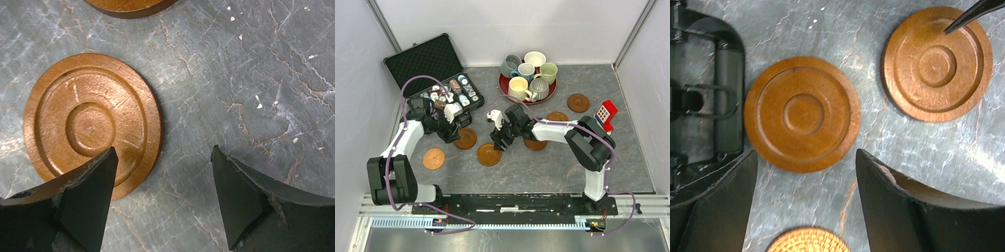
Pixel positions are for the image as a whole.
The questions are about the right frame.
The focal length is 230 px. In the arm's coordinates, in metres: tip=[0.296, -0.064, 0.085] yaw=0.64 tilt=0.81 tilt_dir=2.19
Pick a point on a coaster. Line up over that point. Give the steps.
Coaster: at (802, 113)
Spot straight below the gripper: (804, 140)
Offset right in the image ≈ -0.002 m
Offset up in the image ≈ 0.025 m
Image right, in the arm's axes = (cos(yaw), sin(yaw)) = (cos(0.64), sin(0.64)) = (0.802, 0.597)
Image up, in the arm's axes = (-sin(yaw), cos(yaw)) = (-0.597, 0.802)
Move = offset right · image right + offset up · image up = -0.002 · (0.802, 0.597) + 0.025 · (-0.597, 0.802) = (-0.017, 0.019) m
Goal = tip + move = (0.296, -0.064) + (-0.017, 0.019) = (0.279, -0.045) m
Distance to move = √((-0.017)² + 0.019²) = 0.025 m
Lined up to begin with (within 0.02 m)? 0.025 ≥ 0.02, so no
